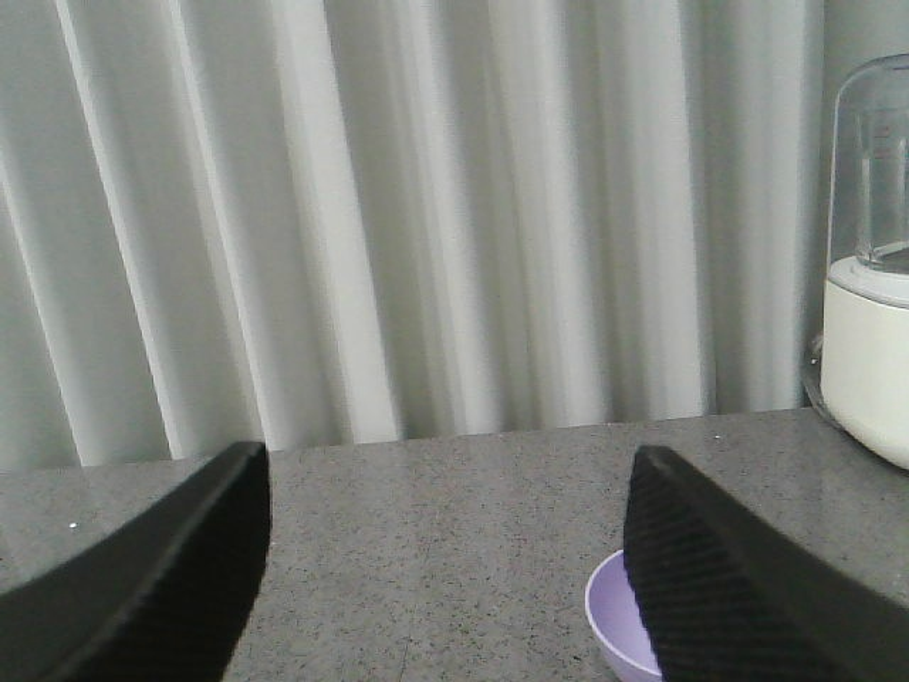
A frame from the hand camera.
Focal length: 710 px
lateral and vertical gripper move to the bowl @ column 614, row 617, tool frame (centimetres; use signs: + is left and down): [-11.1, 29.0]
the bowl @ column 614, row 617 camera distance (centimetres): 48.1
